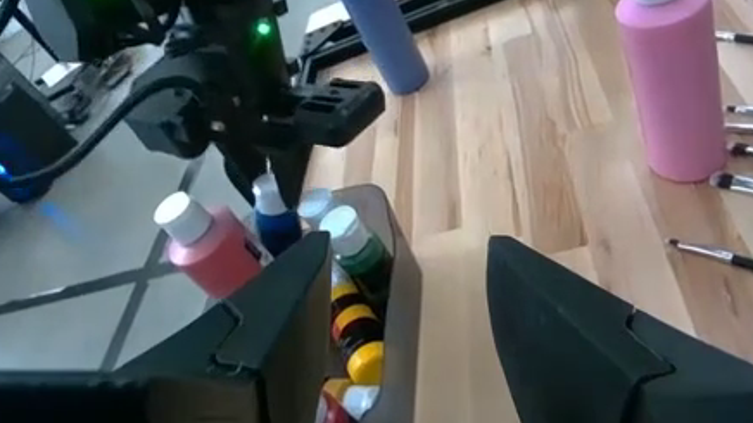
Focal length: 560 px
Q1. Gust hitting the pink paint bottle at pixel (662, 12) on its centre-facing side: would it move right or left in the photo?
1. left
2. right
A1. 2. right

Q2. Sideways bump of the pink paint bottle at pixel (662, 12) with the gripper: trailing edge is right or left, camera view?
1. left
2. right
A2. 1. left

